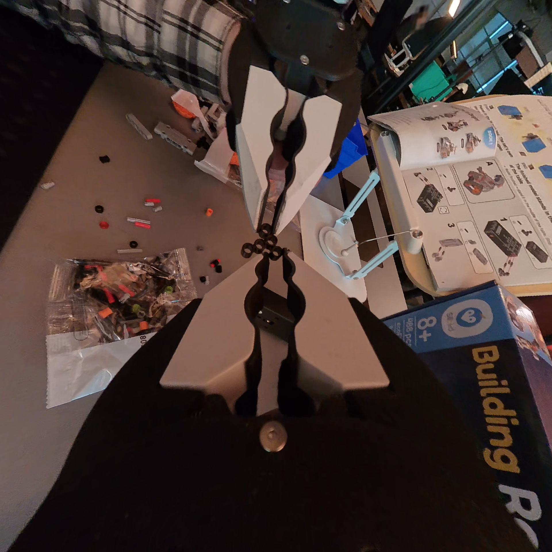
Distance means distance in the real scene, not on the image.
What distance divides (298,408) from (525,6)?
7805 mm

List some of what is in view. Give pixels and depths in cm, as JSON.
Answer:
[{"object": "open instruction booklet", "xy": [477, 194], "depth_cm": 30.0}]

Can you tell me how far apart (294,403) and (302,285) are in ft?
0.801

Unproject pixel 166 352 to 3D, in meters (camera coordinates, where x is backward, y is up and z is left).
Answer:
(-0.072, -0.024, 0.034)

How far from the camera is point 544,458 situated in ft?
0.459

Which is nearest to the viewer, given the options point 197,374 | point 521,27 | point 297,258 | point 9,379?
point 197,374

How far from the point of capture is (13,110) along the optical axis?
22.4 cm

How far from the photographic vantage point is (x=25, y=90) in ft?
0.775

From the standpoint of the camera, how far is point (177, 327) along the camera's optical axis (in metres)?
0.080

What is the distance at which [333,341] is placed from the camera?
3.00 inches

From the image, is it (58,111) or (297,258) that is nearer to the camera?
(297,258)

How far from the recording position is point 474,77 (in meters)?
3.445

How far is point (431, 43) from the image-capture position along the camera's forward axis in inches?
31.35

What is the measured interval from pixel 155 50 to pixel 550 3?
25.187ft

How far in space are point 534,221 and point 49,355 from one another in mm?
512

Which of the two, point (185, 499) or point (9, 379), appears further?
point (9, 379)

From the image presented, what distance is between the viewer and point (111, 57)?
0.249m

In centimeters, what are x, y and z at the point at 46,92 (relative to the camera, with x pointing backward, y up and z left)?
(-24.9, 19.7, 24.7)
